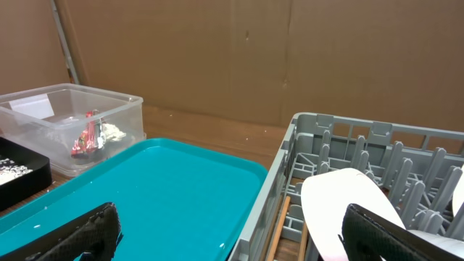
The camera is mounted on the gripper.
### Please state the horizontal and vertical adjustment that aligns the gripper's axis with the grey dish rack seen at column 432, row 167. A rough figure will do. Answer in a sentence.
Shift 31 centimetres right and 13 centimetres down.

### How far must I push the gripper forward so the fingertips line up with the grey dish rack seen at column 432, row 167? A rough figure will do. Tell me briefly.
24 centimetres or so.

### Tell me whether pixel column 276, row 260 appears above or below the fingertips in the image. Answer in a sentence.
Pixel column 276, row 260 appears below the fingertips in the image.

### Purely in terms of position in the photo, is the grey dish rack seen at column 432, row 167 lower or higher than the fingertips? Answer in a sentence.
In the photo, the grey dish rack seen at column 432, row 167 appears higher than the fingertips.

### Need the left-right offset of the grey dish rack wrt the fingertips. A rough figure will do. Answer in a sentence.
My estimate is 31 centimetres right.

